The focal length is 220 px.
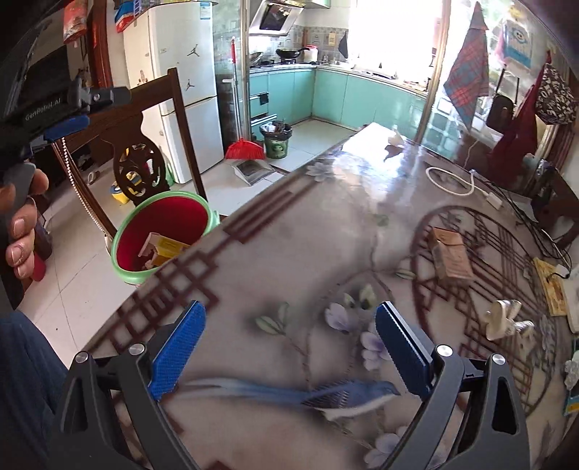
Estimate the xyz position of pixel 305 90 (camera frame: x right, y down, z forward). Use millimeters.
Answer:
(184, -1831, 2193)

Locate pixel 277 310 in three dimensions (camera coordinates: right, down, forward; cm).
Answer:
(-1.3, 7.0, 22.4)

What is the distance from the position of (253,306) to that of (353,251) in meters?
0.142

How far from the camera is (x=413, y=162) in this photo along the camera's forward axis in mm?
457

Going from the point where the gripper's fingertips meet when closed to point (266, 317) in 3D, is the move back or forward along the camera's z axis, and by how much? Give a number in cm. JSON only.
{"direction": "forward", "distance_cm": 9.0}

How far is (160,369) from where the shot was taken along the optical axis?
0.062 m

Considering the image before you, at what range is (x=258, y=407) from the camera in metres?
0.159

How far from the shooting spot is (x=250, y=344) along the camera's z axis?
0.199m

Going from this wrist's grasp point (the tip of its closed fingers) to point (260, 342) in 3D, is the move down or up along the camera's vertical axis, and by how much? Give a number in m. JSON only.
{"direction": "down", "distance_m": 0.060}

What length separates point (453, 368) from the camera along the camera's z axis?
53 millimetres

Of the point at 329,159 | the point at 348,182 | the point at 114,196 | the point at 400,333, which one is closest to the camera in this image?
the point at 400,333

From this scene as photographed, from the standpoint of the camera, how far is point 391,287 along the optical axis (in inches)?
9.61

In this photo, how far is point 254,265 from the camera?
0.850 ft

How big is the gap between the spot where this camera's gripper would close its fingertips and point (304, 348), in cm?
9.6

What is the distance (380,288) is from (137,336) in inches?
11.21

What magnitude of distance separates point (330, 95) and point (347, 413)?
2.921 meters

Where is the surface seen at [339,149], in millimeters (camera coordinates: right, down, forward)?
(112, -212, 462)

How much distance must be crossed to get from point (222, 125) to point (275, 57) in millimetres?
1341

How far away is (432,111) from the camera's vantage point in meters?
0.784

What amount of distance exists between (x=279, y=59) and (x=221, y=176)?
174.9 centimetres

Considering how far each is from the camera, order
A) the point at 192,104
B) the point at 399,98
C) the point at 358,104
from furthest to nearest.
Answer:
1. the point at 358,104
2. the point at 399,98
3. the point at 192,104

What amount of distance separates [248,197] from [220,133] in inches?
26.57

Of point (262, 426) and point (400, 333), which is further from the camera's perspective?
point (262, 426)

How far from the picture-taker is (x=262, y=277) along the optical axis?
0.249m

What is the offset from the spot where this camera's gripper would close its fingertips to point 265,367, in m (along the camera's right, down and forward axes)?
(-0.024, 0.080, 0.056)

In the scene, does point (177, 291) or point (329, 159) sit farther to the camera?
point (329, 159)

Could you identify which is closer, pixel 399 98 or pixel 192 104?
pixel 192 104
